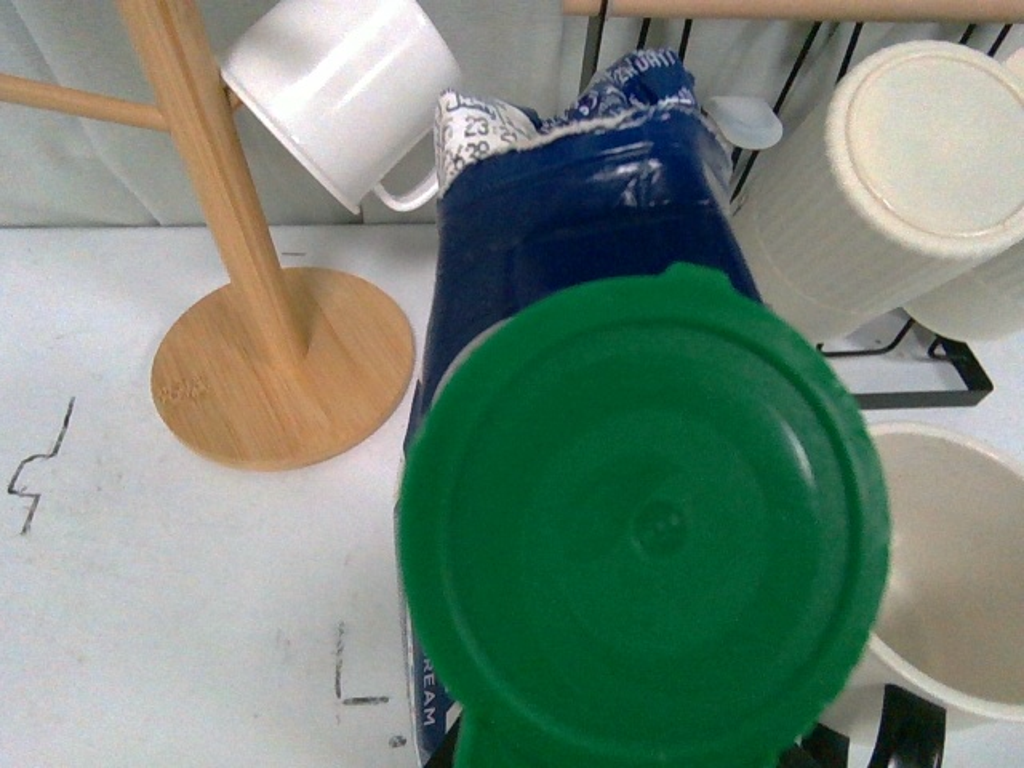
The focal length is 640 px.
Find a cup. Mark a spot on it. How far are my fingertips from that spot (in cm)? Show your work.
Where the fingertips would meet: pixel (567, 528), depth ≈ 10.2 cm
Cup: pixel (893, 191), depth ≈ 19.3 cm
Forward = object depth − fingertip depth = 19.3 − 10.2 = 9.1 cm
Right of the fingertips ≈ 10.8 cm
Down from the fingertips ≈ -8.3 cm
Distance = √(forward² + right² + down²) = √(9.1² + 10.8² + (-8.3)²) = 16.4 cm
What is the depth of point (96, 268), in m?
0.366
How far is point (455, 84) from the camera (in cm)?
23.8
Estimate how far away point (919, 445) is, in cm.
22.2
